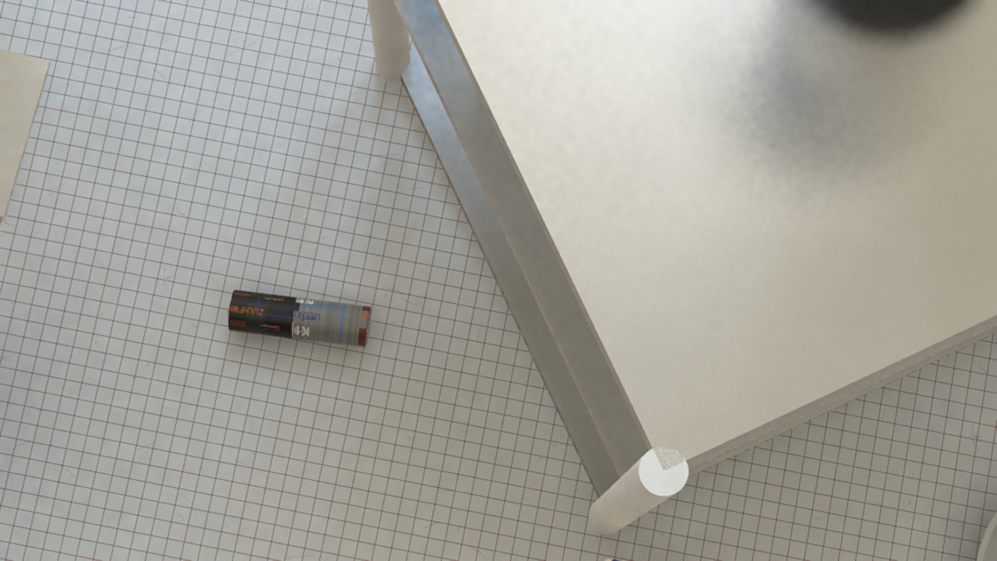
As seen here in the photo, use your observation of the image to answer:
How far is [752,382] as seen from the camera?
75.2cm

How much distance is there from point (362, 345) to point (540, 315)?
91 millimetres

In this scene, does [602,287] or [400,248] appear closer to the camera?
[602,287]

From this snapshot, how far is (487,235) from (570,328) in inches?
6.02

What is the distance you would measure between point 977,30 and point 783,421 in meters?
0.20

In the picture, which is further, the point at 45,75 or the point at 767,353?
the point at 45,75

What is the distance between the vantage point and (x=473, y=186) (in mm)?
1034

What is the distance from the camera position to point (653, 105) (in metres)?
0.77

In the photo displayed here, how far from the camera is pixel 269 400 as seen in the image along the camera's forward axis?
1.03m

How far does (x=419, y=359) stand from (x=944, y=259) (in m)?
0.34

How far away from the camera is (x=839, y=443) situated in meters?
1.03

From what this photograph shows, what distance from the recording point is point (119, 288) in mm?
1034

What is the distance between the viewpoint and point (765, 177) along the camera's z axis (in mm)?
766

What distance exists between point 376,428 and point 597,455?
0.369ft

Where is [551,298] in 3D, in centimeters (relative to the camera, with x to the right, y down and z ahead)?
(2.4, 0.8, 89.1)

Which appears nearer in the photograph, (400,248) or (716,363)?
(716,363)

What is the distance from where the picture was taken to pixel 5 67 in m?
1.05

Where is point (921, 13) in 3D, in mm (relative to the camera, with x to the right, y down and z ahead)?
(163, -103, 778)

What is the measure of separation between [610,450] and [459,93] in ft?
0.57

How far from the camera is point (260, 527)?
1.01 meters

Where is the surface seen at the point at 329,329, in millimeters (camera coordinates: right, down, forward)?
(-85, 24, 1013)
